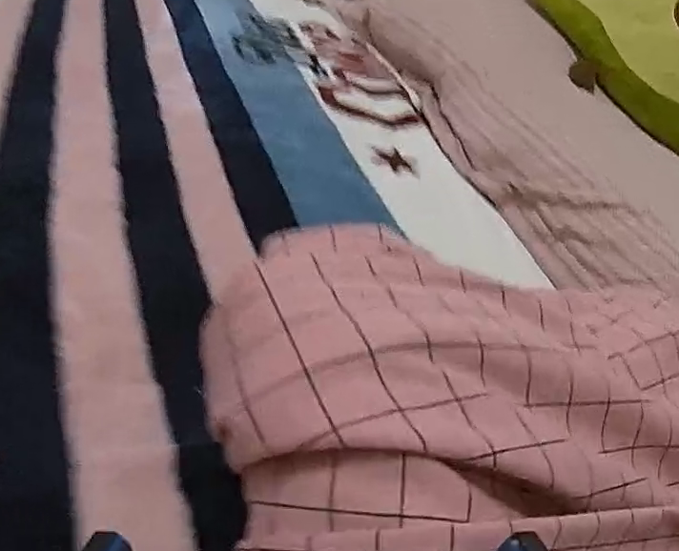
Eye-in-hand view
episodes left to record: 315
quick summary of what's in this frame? A pink grid-patterned cloth lies bunched up on a pink and navy striped cover, with a plain pinkish sheet beside it and a green soft-looking item in the top right corner.
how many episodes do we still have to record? There are 315 episodes left to record.
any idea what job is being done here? It looks like handling or folding a piece of pink checked cloth, though one frame doesn't show which.
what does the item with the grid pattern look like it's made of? It looks like soft woven fabric.
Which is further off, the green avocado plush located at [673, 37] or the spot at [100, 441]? The green avocado plush located at [673, 37]
